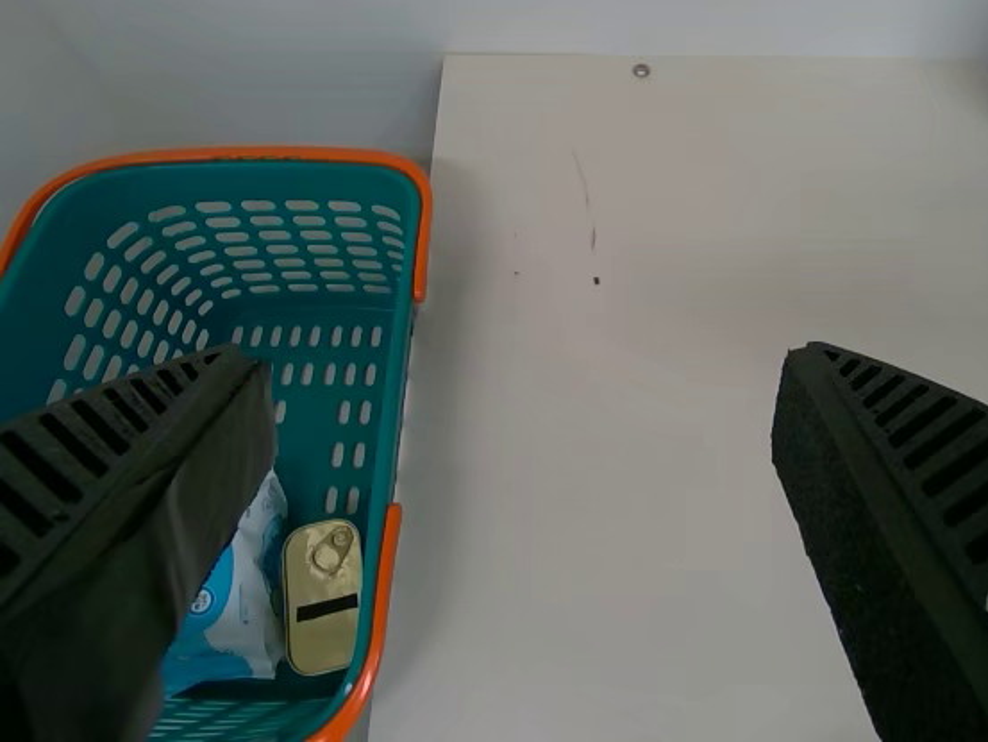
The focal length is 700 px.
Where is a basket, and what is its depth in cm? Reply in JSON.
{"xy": [233, 156], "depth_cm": 49.7}
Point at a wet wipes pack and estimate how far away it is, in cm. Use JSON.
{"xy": [240, 615], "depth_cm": 47.7}
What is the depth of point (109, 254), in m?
0.507
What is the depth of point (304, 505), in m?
0.564
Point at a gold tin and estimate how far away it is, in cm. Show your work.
Location: (324, 596)
Opposite edges: (321, 521), (321, 674)
Apparent size = 674 - 521 = 153 px
Physical size ≈ 10.1 cm
Depth = focal length · physical size / apparent size = 700 · 10.1 / 153 = 46.2 cm
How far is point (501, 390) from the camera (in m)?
0.462
